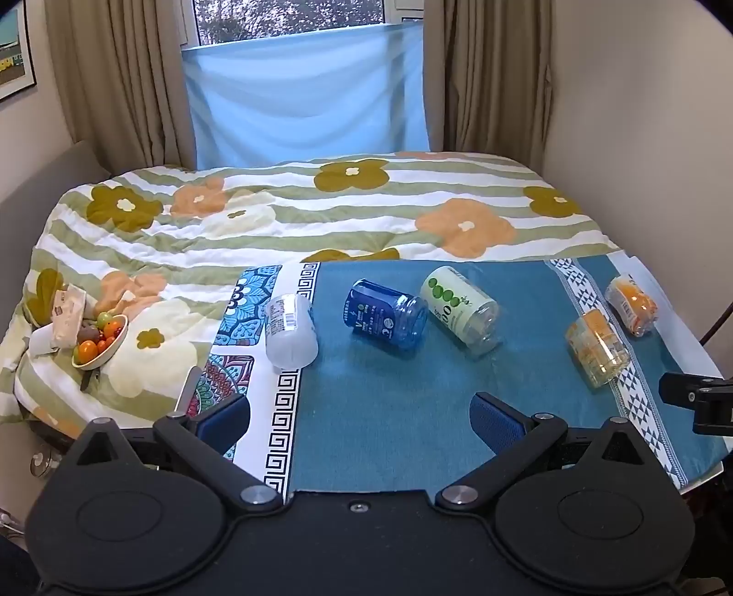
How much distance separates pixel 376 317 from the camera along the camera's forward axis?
1.287 feet

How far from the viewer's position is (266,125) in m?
1.409

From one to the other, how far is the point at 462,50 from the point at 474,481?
1597 mm

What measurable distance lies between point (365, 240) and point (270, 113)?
3.241 feet

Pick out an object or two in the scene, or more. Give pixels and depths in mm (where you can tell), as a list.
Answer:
- white cup (290, 331): 374 mm
- flowered quilt (298, 216): 1006 mm
- blue cloth (367, 413): 363 mm
- green-labelled clear cup (461, 304)
- yellow-orange cup (596, 345): 334 mm
- blue cup (384, 314): 387 mm

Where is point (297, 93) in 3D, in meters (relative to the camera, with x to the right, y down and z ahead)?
(-0.288, -1.039, 1.314)

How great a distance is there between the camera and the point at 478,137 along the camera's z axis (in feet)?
4.562

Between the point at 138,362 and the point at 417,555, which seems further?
the point at 138,362

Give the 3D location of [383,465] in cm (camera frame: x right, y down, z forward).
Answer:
(2.3, 14.7, 32.0)

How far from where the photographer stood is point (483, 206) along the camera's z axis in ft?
3.260

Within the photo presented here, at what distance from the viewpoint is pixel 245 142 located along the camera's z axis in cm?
145.6

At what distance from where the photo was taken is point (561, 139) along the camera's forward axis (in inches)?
44.75

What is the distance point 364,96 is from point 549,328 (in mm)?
1424

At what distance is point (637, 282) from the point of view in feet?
1.447

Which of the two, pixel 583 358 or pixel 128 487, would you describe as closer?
pixel 128 487

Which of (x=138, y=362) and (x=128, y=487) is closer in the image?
(x=128, y=487)

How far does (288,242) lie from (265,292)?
17.92 inches

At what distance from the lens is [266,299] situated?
49.8 cm
